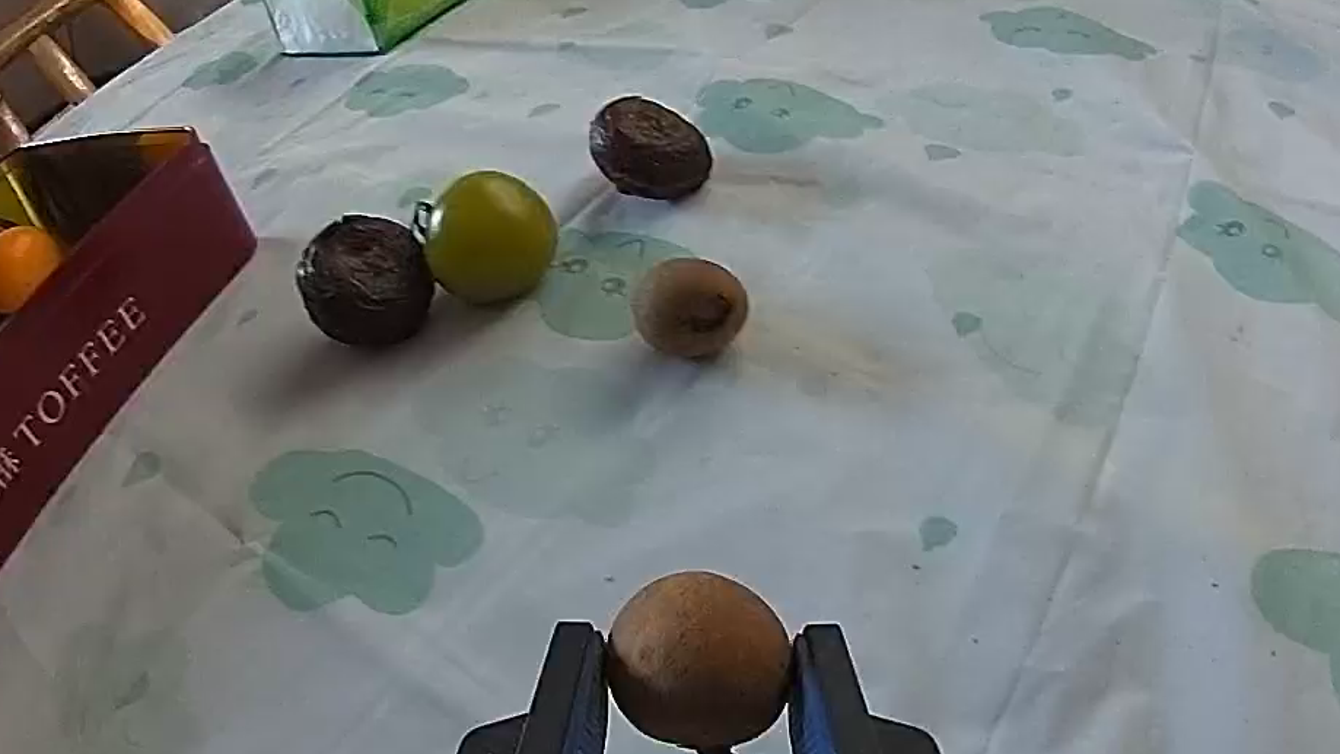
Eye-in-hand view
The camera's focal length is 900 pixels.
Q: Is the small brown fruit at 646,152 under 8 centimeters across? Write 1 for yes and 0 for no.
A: 1
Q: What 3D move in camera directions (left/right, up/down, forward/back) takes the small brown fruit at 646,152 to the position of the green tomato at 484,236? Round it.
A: Left 4 centimeters, down 3 centimeters, back 3 centimeters
